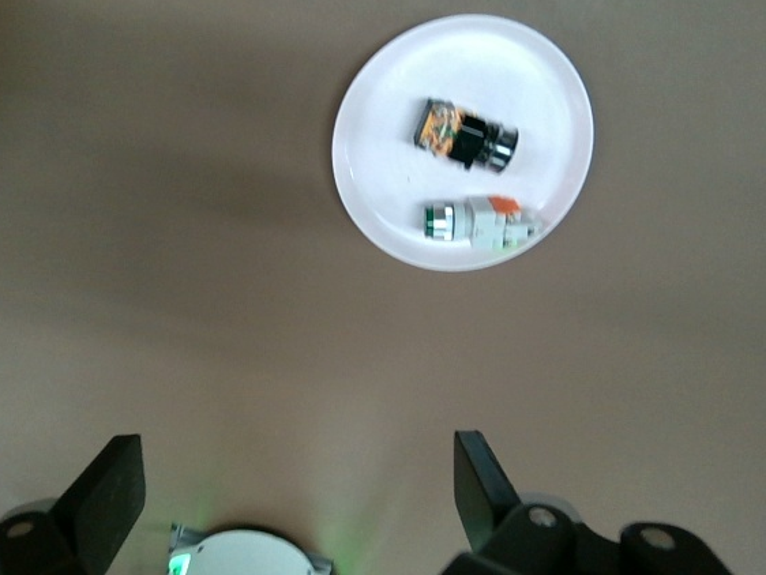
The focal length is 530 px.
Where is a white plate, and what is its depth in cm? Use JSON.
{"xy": [488, 64], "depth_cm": 35.8}
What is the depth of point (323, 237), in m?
0.427
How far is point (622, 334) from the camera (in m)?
0.445
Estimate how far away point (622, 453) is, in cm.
49.8
